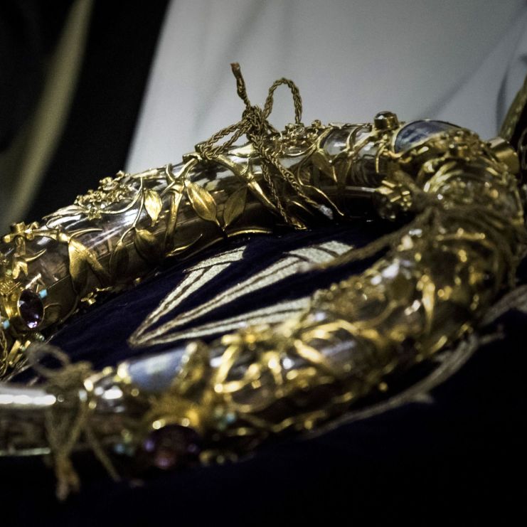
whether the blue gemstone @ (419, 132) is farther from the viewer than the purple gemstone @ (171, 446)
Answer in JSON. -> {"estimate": true}
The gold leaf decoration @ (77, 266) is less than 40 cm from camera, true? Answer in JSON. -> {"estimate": false}
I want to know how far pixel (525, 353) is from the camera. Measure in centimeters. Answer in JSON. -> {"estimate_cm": 36}
